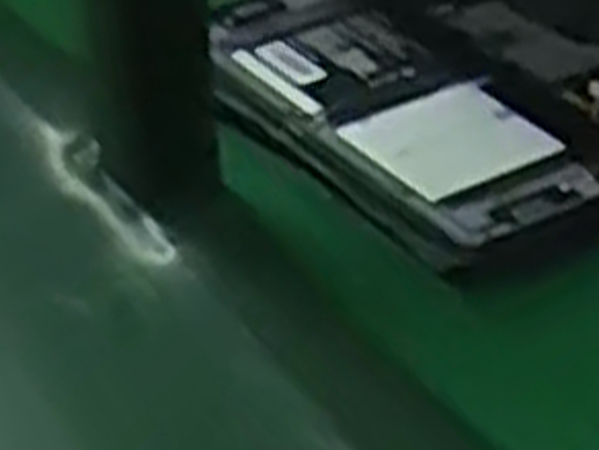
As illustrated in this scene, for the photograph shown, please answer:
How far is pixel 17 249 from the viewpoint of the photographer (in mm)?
706

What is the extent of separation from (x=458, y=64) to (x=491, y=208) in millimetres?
132

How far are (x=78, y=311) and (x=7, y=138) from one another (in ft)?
0.479

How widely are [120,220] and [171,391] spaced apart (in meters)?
0.112

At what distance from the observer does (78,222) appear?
27.49 inches

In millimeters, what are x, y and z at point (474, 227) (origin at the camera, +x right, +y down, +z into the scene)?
(70, 1, 651)

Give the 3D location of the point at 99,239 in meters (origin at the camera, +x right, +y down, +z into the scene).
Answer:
(-0.084, 0.006, 0.682)

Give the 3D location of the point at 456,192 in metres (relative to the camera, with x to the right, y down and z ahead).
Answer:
(0.065, -0.013, 0.672)

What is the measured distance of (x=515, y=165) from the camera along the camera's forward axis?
0.687 metres

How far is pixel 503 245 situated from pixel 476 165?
5.8 cm

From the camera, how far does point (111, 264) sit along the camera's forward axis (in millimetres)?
667

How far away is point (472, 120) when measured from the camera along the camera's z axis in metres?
0.723

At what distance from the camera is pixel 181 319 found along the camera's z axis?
2.077 feet

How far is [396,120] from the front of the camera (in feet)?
2.372

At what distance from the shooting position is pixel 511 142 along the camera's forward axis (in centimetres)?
70.4

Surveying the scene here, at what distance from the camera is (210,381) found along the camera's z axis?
59.9cm

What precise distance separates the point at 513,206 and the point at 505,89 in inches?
4.07
